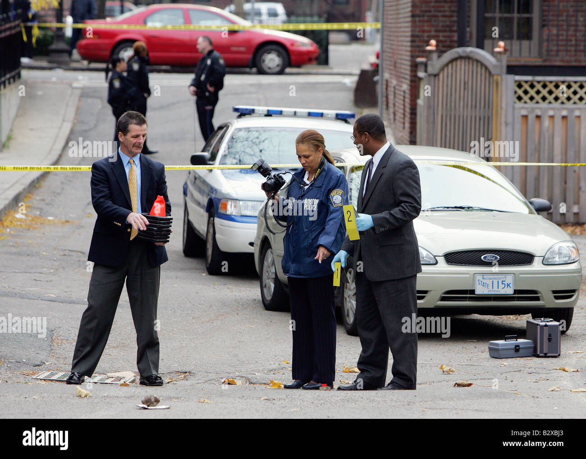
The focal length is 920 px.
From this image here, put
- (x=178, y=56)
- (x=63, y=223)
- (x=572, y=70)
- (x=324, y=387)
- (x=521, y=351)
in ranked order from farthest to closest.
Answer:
(x=178, y=56), (x=572, y=70), (x=63, y=223), (x=521, y=351), (x=324, y=387)

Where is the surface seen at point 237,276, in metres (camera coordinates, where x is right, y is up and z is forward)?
(-0.67, -0.57, 11.19)

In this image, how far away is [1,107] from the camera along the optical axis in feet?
58.6

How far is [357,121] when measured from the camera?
20.2 ft

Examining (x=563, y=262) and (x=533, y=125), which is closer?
(x=563, y=262)

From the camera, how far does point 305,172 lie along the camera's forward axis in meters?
6.32

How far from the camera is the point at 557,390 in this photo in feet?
20.4

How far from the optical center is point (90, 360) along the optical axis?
6.35m

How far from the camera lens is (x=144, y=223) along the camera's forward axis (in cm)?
611

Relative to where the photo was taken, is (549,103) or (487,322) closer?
(487,322)

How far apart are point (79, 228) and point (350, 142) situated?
4.31 metres

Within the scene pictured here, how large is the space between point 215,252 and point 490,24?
33.8ft

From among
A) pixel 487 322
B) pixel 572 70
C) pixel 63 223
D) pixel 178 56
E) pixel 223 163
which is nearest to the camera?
pixel 487 322

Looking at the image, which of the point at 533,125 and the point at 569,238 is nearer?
the point at 569,238

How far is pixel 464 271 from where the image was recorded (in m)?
7.80

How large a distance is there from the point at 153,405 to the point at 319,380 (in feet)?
4.37

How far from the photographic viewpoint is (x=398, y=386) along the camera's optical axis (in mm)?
6125

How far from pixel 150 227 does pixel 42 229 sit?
281 inches

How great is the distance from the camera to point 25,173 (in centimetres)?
1579

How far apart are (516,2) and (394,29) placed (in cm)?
262

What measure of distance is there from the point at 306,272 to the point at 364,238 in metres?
0.45

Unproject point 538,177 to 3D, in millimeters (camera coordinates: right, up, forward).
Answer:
(3711, 787, 13938)
